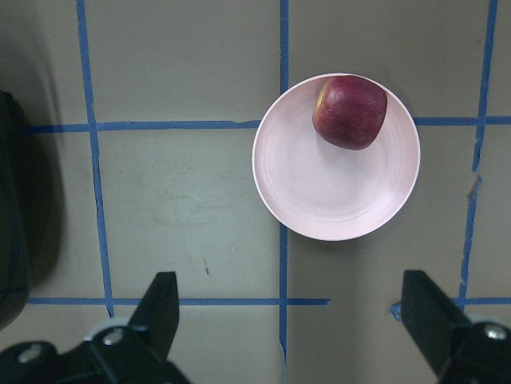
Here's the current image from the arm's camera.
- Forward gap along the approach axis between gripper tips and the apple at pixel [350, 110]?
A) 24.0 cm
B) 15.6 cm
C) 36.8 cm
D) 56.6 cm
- A)
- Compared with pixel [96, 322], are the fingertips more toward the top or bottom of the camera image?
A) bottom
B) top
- B)
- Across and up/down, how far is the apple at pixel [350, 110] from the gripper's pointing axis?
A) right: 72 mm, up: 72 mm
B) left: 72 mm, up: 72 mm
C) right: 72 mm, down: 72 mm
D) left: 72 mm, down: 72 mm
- A)
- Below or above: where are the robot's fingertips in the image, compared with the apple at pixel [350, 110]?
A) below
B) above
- A)
